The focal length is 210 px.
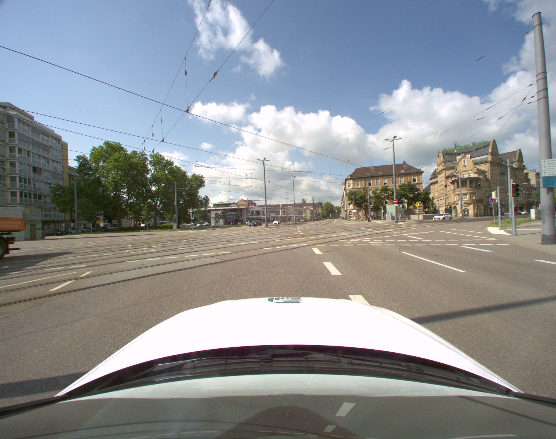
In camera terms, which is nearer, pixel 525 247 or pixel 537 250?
pixel 537 250

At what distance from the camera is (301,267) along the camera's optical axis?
6.17 metres

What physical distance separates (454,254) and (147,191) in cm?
5601

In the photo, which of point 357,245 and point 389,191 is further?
point 389,191

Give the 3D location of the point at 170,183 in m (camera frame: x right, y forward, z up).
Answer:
(-27.90, 52.07, 8.69)

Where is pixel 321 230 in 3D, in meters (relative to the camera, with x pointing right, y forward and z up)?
(4.27, 22.18, -1.34)

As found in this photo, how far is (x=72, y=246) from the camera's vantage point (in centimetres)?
1597

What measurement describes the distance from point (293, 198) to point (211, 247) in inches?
2109

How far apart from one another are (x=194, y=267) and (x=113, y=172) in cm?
4963

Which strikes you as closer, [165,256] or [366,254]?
[366,254]

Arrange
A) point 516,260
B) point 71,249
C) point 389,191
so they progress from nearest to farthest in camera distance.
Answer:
1. point 516,260
2. point 71,249
3. point 389,191

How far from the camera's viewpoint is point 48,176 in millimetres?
45085

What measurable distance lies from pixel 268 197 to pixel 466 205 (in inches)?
2571

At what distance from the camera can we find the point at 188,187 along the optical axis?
6419cm

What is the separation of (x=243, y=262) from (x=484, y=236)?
1505cm

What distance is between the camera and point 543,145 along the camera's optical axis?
369 inches

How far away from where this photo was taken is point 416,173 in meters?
70.8

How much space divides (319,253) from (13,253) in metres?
16.1

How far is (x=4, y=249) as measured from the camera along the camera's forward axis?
10613 mm

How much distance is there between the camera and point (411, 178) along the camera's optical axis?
71.4 metres

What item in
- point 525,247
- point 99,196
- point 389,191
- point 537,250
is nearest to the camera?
point 537,250

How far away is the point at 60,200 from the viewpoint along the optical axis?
38.8 metres

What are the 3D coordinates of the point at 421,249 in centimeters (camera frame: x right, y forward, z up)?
(598, 890, -134)
